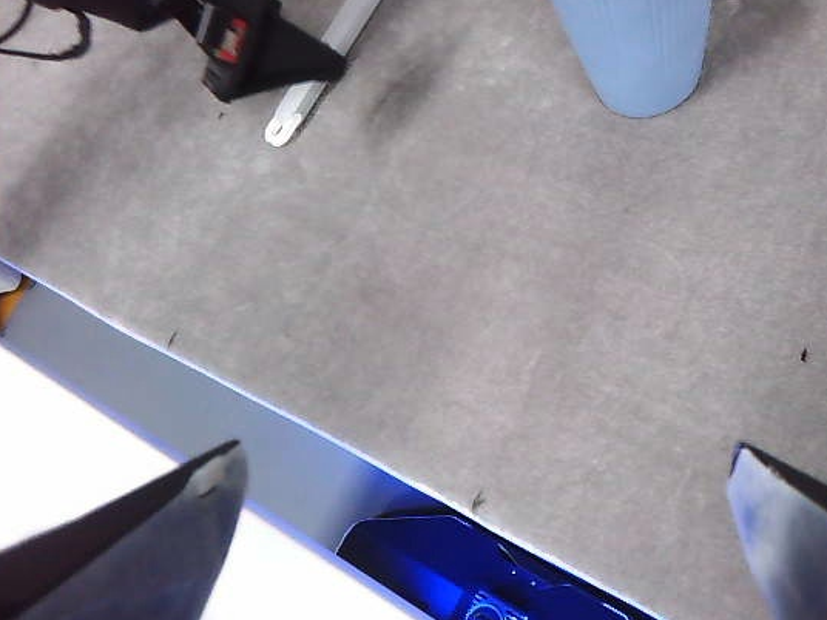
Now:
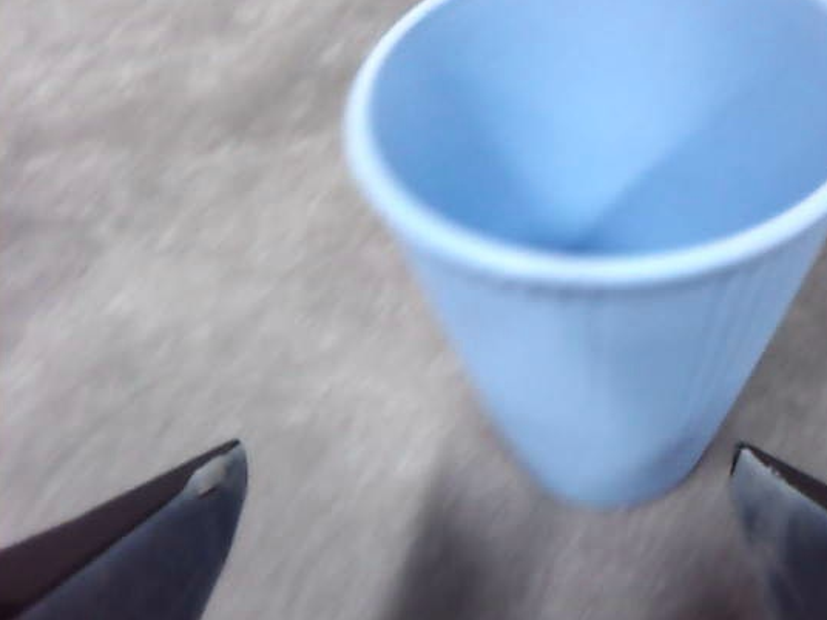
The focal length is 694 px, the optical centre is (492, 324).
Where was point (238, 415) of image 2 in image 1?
[461, 83]
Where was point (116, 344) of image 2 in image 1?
[394, 48]
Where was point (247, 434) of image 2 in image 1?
[466, 91]
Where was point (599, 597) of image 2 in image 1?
[630, 154]
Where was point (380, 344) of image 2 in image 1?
[532, 43]
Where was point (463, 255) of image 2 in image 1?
out of view
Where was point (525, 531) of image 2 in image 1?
[600, 129]
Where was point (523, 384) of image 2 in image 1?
[590, 38]
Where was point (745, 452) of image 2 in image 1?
on the gripper
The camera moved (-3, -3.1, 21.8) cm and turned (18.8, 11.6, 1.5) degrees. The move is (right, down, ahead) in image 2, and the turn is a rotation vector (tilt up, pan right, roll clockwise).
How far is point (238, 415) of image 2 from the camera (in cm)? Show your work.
In image 1: (461, 83)
Lens distortion: small
Corrected for the turn = (461, 83) rotated by (-18.8, -11.6, -1.5) degrees = (318, 320)
Disparity in y = 320 - 415 = -95 px
Pixels from centre = 320 - 324 = -4 px
Depth = (focal length * move down - pixels from centre * move ahead) / disparity = (694 * (-3.1) - (-4) * 21.8) / (-95) = (-2151.4 - (-87.2)) / (-95) = -2064.2 / (-95) = 21.7 cm
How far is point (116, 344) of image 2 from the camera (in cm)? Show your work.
In image 1: (394, 48)
Lens distortion: small
Corrected for the turn = (394, 48) rotated by (-18.8, -11.6, -1.5) degrees = (252, 287)
Disparity in x = 252 - 116 = 136 px
Pixels from centre = 252 - 492 = -240 px
Depth = (focal length * move right - pixels from centre * move ahead) / disparity = (694 * (-3) - (-240) * 21.8) / 136 = (-2082 - (-5232)) / 136 = 3150 / 136 = 23.2 cm
